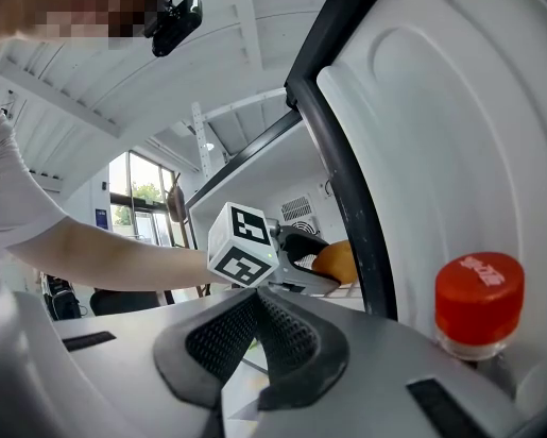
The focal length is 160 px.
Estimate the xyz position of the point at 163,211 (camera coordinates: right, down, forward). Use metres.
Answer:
(-3.718, -0.227, 4.691)

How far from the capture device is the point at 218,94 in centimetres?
137.6

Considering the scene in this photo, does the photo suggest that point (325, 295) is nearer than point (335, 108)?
No

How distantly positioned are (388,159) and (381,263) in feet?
0.20

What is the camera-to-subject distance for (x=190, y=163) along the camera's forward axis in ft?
19.06

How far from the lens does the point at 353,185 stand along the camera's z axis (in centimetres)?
9.6

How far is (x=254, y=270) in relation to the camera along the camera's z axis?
181 mm

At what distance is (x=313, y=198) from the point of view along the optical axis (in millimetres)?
392

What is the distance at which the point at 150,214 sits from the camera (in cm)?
416.3

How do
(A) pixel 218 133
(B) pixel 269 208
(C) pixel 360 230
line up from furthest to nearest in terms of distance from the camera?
1. (A) pixel 218 133
2. (B) pixel 269 208
3. (C) pixel 360 230

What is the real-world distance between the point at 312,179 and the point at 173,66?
1.86m

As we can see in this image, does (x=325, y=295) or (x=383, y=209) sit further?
(x=325, y=295)

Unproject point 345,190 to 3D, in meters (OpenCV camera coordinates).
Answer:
(0.048, -0.018, 0.102)

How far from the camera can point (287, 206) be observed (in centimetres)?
44.7

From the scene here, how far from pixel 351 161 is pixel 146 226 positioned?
209.50 inches

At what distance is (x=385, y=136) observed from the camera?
0.07 meters

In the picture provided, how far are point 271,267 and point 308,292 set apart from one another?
0.291 feet

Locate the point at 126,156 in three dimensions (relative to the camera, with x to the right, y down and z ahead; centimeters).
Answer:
(-421.1, -175.5, 334.3)

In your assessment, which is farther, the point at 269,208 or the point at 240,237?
the point at 269,208

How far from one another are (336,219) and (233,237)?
0.28 meters

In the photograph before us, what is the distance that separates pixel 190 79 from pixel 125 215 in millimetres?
3802

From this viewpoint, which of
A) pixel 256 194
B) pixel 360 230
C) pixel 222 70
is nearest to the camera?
pixel 360 230

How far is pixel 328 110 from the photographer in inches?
3.76
